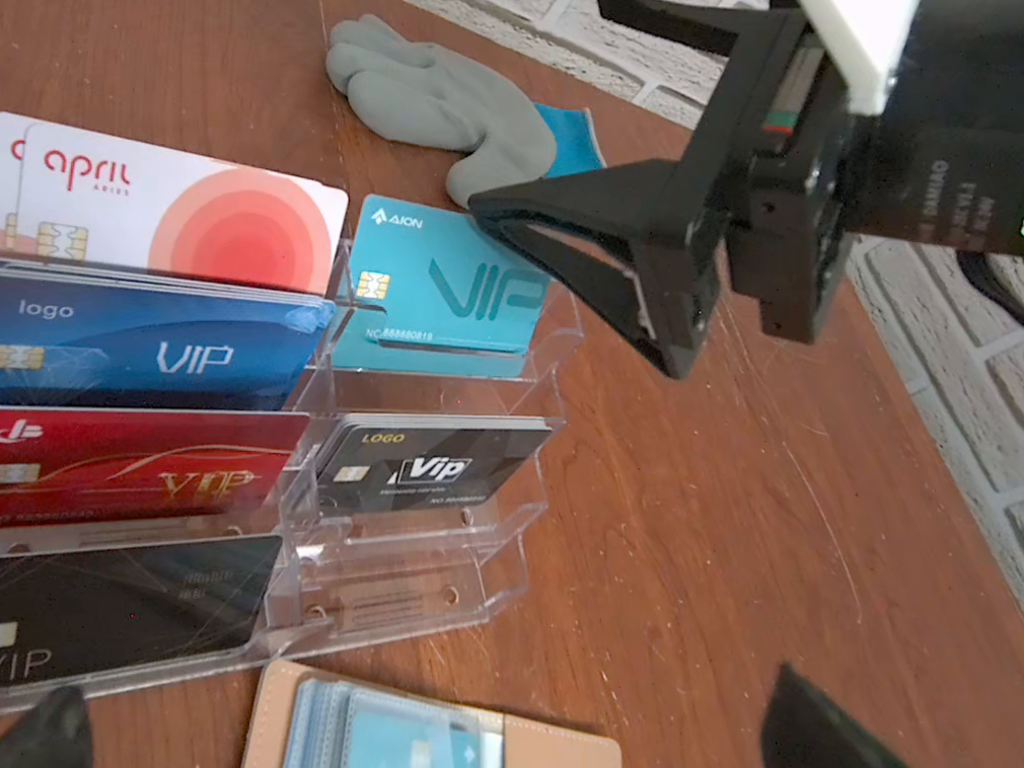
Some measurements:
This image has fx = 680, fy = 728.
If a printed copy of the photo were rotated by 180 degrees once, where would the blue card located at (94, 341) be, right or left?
right
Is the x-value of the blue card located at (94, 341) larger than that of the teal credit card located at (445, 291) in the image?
no
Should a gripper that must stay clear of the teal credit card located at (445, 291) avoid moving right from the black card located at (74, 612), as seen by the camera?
yes
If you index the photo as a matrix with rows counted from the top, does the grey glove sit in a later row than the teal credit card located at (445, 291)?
no
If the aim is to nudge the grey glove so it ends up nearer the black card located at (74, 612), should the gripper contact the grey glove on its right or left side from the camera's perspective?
right
